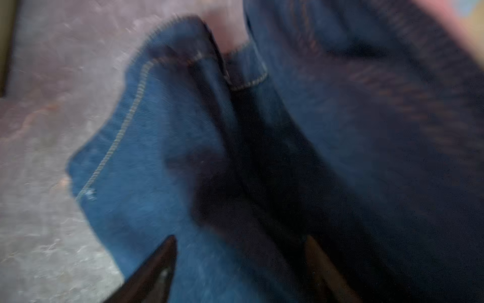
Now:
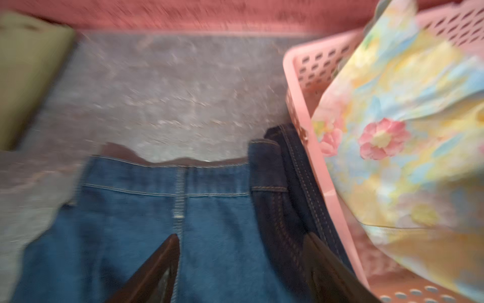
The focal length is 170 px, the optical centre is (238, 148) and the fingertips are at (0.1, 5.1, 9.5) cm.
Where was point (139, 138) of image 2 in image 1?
[115, 50]
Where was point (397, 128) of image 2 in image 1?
out of view
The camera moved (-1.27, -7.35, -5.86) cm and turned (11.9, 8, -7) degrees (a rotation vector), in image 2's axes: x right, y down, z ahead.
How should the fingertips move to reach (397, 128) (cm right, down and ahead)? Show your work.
Same point in image 1: out of view, so can't triangulate
Depth by eye ≈ 19.1 cm
Right of the camera ≈ 17.9 cm
Down from the camera ≈ -2.0 cm
Offset = (right, down, depth) - fingertips = (17.9, -2.0, 19.1) - (0.1, 5.1, 9.5) = (17.8, -7.1, 9.6) cm
Between the fingers? no
